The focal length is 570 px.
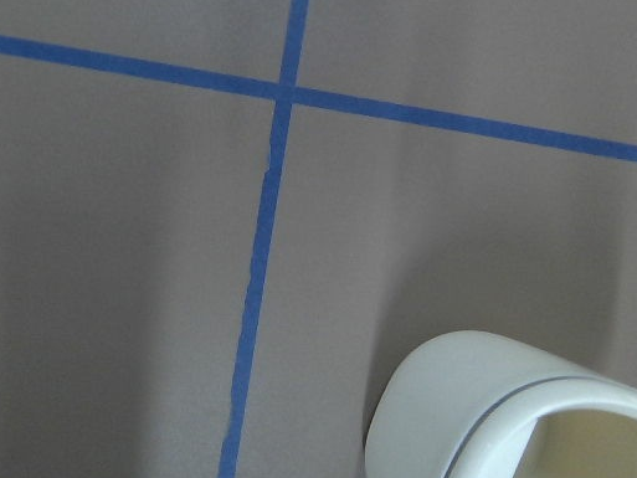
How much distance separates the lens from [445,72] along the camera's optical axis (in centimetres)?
34.4

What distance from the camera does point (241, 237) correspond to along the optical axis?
0.334 m

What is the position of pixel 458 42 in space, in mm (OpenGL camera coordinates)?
(83, 117, -344)

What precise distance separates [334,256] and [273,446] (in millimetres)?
119

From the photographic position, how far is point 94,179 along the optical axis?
0.322m

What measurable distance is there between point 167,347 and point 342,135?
0.161 metres

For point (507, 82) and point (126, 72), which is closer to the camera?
point (126, 72)

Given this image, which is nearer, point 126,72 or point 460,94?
point 126,72

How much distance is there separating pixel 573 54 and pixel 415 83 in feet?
0.326

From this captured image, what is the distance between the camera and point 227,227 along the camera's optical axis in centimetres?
33.3

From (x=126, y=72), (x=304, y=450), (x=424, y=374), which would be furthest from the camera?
(x=304, y=450)

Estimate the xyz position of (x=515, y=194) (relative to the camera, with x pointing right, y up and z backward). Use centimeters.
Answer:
(11.9, 2.7, -35.4)

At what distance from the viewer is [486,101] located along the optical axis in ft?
1.143

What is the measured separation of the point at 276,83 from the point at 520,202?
16.4 centimetres

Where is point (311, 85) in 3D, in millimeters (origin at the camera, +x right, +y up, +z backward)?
(-4, 90, -335)

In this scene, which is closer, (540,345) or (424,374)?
(424,374)

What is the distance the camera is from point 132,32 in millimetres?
320

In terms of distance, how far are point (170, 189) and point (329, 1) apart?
14.3 centimetres

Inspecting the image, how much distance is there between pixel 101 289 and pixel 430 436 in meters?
0.196

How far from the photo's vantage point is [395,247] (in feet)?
1.136

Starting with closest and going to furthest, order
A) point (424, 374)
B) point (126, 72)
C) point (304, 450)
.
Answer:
point (424, 374) → point (126, 72) → point (304, 450)

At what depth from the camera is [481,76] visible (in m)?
0.347

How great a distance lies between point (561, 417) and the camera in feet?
1.157
